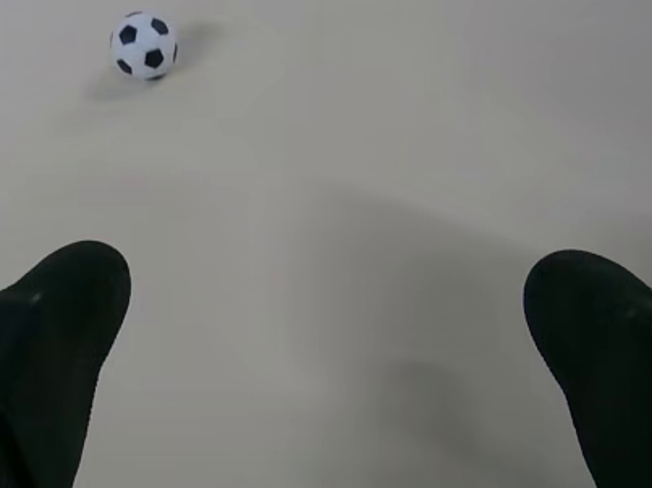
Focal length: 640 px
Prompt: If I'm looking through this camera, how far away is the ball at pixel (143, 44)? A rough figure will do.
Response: 24 centimeters.

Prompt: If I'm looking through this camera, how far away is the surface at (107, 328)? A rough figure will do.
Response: 9 centimeters.

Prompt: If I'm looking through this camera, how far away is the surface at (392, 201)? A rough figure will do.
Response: 17 centimeters.

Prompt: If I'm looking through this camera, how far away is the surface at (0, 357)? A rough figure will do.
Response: 6 centimeters.

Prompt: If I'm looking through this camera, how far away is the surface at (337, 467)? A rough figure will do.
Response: 12 centimeters.

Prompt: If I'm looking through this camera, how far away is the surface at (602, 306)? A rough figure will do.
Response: 9 centimeters.

